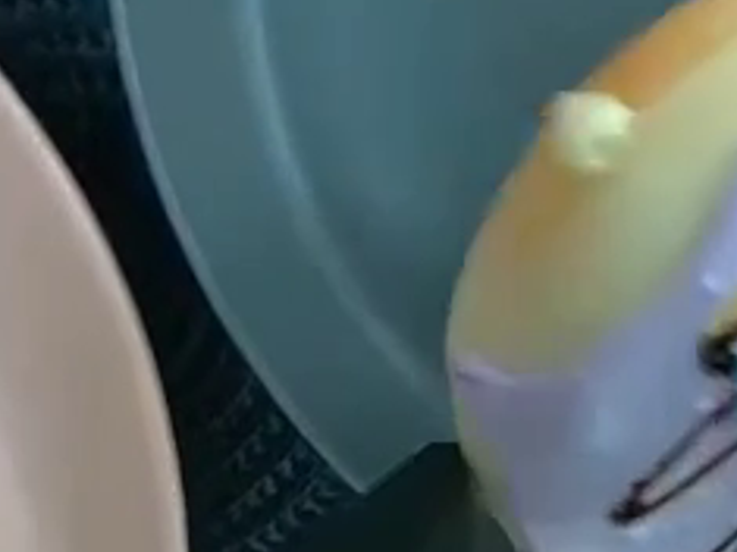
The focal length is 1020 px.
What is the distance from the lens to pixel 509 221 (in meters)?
0.09

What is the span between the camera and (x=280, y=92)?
144 mm

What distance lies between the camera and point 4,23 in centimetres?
15.1

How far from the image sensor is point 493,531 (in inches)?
4.76

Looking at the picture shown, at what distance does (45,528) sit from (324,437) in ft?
0.17

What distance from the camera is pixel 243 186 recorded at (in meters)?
0.14

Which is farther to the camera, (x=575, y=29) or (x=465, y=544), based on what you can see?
(x=575, y=29)

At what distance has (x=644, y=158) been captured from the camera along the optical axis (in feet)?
0.27

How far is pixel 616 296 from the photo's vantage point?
0.08 m

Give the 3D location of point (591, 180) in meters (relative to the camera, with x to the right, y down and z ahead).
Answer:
(0.019, -0.008, 0.085)

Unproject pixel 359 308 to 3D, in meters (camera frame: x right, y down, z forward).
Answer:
(-0.001, 0.005, 0.144)

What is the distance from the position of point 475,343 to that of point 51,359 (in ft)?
0.23

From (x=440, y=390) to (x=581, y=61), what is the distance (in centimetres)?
5.0

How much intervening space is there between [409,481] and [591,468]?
0.67 inches

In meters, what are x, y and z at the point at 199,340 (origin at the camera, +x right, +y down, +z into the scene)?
(-0.023, 0.009, 0.152)

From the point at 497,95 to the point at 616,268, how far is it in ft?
0.20

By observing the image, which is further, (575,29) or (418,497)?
(575,29)

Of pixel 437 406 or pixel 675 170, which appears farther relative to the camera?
pixel 437 406

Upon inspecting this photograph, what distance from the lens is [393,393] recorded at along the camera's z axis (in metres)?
0.14

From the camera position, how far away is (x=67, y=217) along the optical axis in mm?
128
